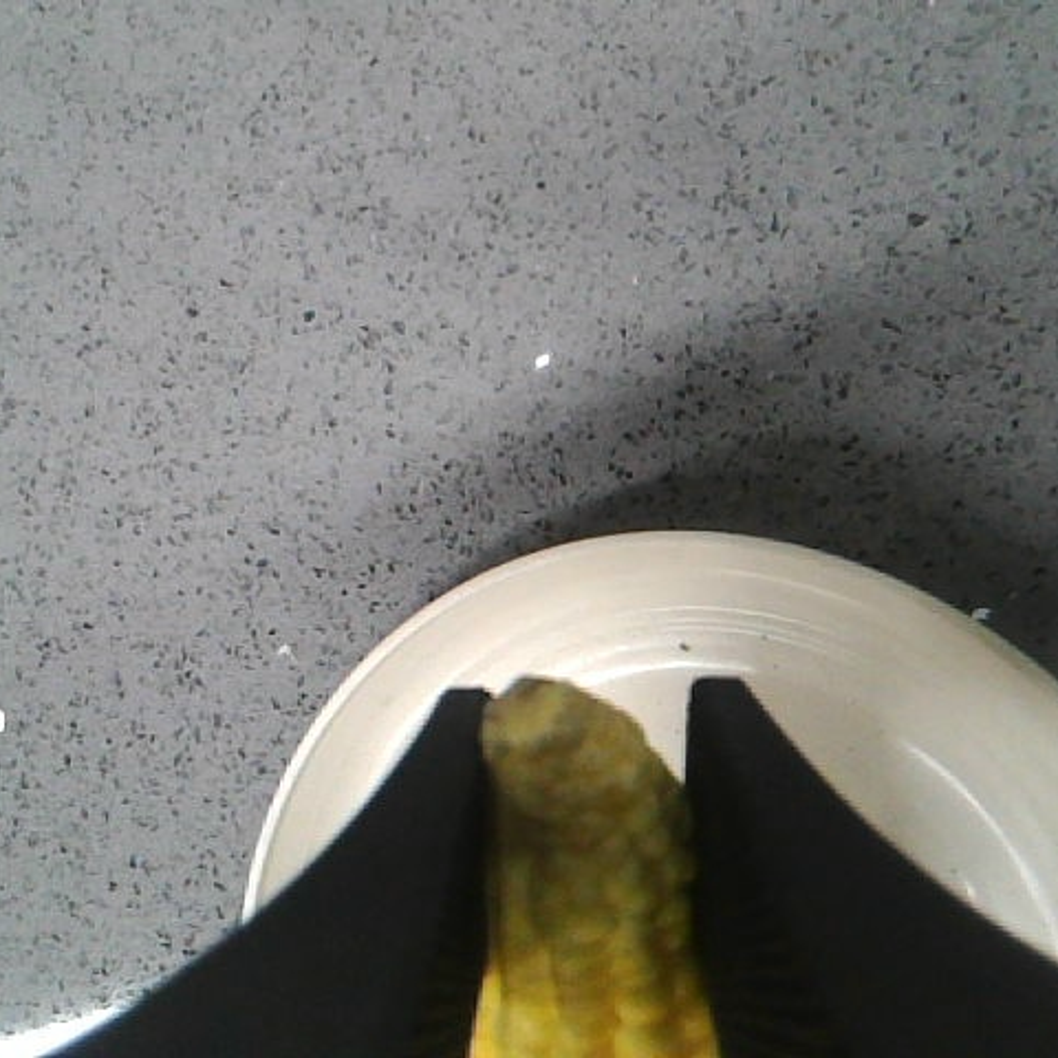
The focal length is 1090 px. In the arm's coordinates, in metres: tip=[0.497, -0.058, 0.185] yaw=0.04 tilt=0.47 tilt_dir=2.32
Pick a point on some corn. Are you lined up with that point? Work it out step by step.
Corn: pixel (594, 970)
Spot straight below the gripper: (593, 756)
Offset right in the image ≈ 0.006 m
Offset up in the image ≈ -0.013 m
Image right, in the arm's axes = (cos(yaw), sin(yaw)) = (cos(0.04), sin(0.04)) = (0.999, 0.040)
Image up, in the arm's axes = (-sin(yaw), cos(yaw)) = (-0.040, 0.999)
Move = offset right × image right + offset up × image up = 0.006 × (0.999, 0.040) + (-0.013) × (-0.040, 0.999) = (0.007, -0.013) m
New position = tip + move = (0.497, -0.058) + (0.007, -0.013) = (0.504, -0.071) m
Distance to move = √(0.007² + (-0.013)²) = 0.015 m
Lined up (within 0.02 m)? 0.015 < 0.02, so yes
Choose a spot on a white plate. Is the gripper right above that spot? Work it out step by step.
White plate: pixel (940, 732)
Spot straight below the gripper: (593, 756)
Offset right in the image ≈ 0.037 m
Offset up in the image ≈ -0.020 m (measured parallel to the ground, though from here the point appears above the landing spot)
Image right, in the arm's axes = (cos(yaw), sin(yaw)) = (cos(0.04), sin(0.04)) = (0.999, 0.040)
Image up, in the arm's axes = (-sin(yaw), cos(yaw)) = (-0.040, 0.999)
Move = offset right × image right + offset up × image up = 0.037 × (0.999, 0.040) + (-0.020) × (-0.040, 0.999) = (0.038, -0.019) m
New position = tip + move = (0.497, -0.058) + (0.038, -0.019) = (0.535, -0.077) m
Distance to move = √(0.038² + (-0.019)²) = 0.042 m
Lined up (within 0.02 m)? 0.042 ≥ 0.02, so no
